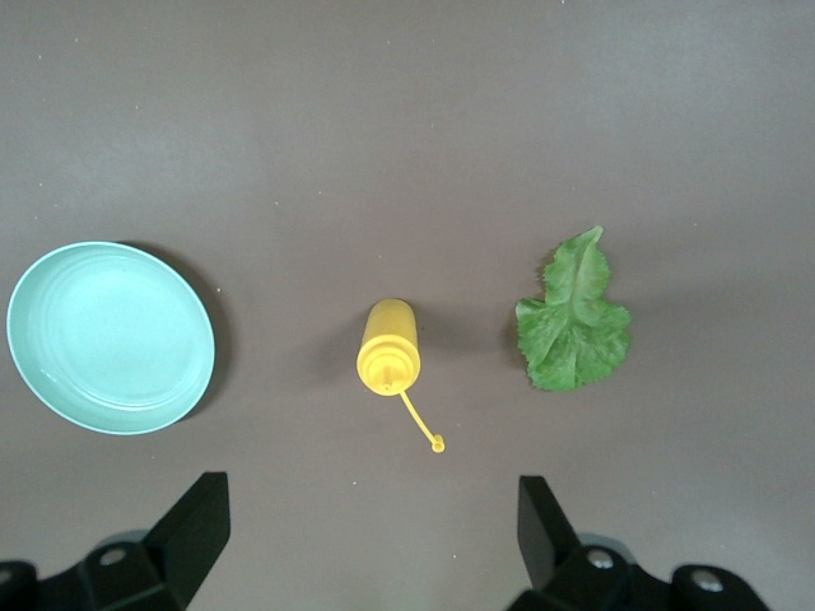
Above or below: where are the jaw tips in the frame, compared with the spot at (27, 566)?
above

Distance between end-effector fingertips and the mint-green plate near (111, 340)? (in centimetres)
44.5cm

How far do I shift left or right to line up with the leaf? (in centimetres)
right by 18.0cm

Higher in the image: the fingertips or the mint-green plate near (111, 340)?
the mint-green plate near (111, 340)

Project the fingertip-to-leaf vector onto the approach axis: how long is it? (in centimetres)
33.6cm

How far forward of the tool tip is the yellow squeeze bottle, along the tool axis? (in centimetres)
19.1cm

